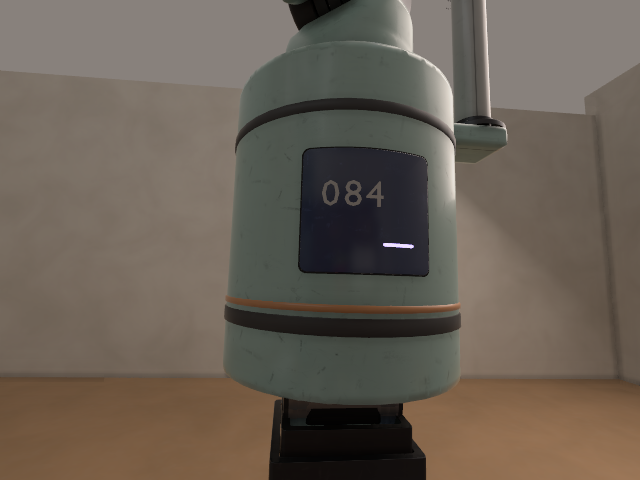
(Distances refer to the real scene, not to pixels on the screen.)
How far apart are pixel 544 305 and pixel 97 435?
2.716 metres

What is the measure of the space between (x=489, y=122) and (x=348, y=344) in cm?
38.1

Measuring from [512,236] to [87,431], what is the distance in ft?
8.855

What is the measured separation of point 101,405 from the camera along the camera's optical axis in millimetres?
1530

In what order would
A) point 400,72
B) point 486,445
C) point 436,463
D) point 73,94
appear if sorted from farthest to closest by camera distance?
point 73,94
point 486,445
point 436,463
point 400,72

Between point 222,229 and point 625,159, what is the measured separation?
2901 millimetres

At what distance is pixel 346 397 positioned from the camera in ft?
0.861

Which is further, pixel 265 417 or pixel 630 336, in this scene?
pixel 630 336

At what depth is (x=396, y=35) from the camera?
1.163 ft

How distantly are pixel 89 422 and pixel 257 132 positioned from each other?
5.434ft

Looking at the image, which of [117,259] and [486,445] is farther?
[117,259]

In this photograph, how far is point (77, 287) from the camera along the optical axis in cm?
199.4

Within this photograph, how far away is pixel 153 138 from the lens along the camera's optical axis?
215.3 cm

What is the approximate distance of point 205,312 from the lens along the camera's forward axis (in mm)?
2040

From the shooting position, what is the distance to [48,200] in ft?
6.709

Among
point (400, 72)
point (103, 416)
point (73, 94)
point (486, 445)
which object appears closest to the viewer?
point (400, 72)

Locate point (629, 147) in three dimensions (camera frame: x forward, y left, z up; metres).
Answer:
(2.205, -2.195, 0.656)

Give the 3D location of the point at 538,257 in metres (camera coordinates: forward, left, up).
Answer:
(2.280, -1.603, -0.128)

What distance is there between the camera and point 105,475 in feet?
3.284

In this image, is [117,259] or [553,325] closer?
[117,259]

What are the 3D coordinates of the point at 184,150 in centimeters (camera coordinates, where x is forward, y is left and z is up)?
(216.1, 94.2, 62.2)

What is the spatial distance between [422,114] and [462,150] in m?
0.194

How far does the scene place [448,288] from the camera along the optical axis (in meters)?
0.317
